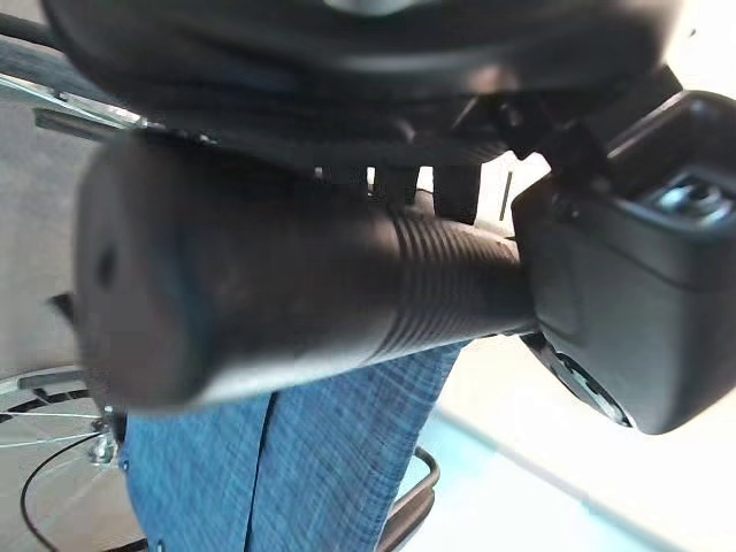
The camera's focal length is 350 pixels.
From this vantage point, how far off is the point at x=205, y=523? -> 9.7 inches
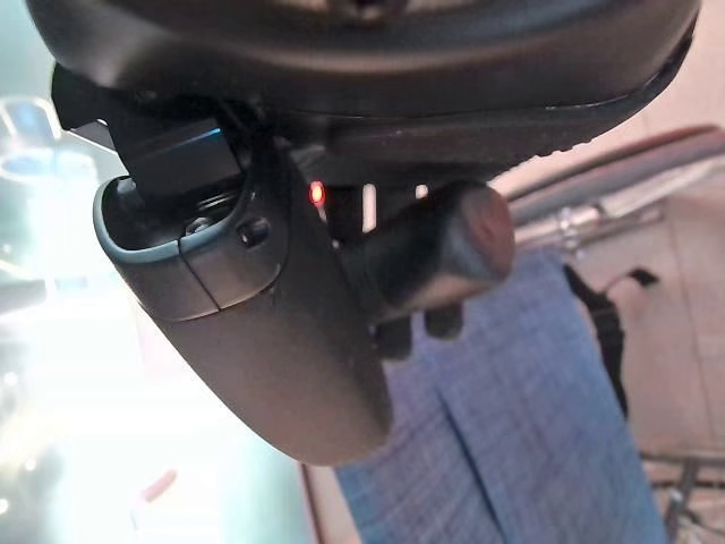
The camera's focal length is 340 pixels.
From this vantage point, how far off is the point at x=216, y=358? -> 2.6 inches
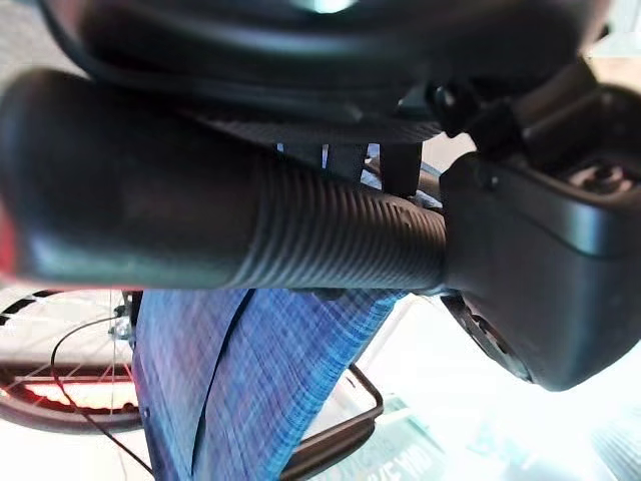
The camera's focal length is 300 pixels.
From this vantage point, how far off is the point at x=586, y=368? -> 2.5 inches
